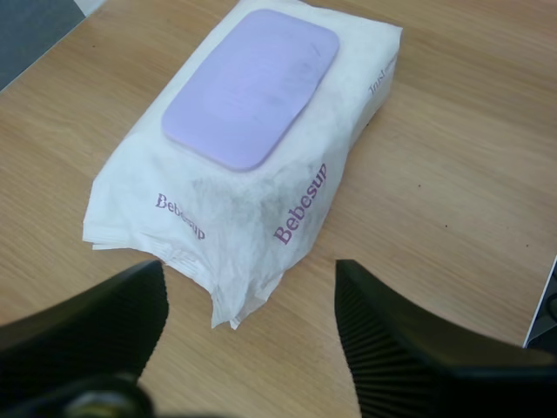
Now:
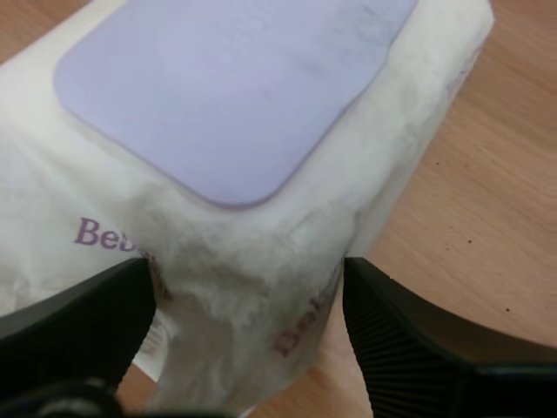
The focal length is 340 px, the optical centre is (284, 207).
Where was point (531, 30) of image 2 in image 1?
[474, 22]
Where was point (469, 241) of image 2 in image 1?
[419, 185]
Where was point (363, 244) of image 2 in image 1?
[343, 195]
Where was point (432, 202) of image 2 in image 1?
[392, 163]
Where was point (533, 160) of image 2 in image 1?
[470, 123]
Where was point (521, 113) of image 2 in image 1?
[463, 90]
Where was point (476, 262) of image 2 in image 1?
[423, 198]
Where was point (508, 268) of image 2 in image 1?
[447, 200]
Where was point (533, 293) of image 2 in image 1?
[465, 214]
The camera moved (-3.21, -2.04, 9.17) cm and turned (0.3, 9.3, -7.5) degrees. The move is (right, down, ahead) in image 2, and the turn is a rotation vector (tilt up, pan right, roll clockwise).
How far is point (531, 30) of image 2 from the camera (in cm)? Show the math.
Same point in image 1: (474, 22)
Lens distortion: small
With the camera's turn undone = (474, 22) rotated by (-0.3, -9.3, 7.5) degrees = (427, 59)
Disparity in x = 427 − 531 = -104 px
Pixels from centre = 427 − 284 = 143 px
Depth = (focal length × move right − pixels from centre × move ahead) ÷ disparity = (340 × (-3.21) − 143 × 9.17) ÷ (-104) = (-1091.4 − 1311.31) ÷ (-104) = -2402.71 ÷ (-104) = 23.1 cm
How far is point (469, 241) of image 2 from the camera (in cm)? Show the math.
Same point in image 1: (419, 185)
Lens distortion: small
With the camera's turn undone = (419, 185) rotated by (-0.3, -9.3, 7.5) degrees = (360, 201)
Disparity in x = 360 − 469 = -109 px
Pixels from centre = 360 − 284 = 76 px
Depth = (focal length × move right − pixels from centre × move ahead) ÷ disparity = (340 × (-3.21) − 76 × 9.17) ÷ (-109) = (-1091.4 − 696.92) ÷ (-109) = -1788.32 ÷ (-109) = 16.4 cm
